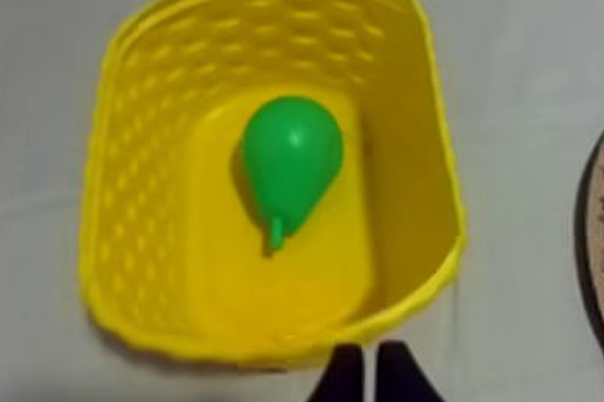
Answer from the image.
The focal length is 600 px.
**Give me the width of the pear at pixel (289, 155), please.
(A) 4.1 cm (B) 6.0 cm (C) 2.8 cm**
B

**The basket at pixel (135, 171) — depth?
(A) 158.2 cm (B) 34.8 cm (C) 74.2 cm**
B

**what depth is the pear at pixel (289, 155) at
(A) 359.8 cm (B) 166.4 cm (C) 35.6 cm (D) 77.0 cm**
C

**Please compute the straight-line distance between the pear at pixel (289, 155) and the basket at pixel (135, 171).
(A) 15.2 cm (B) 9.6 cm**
B

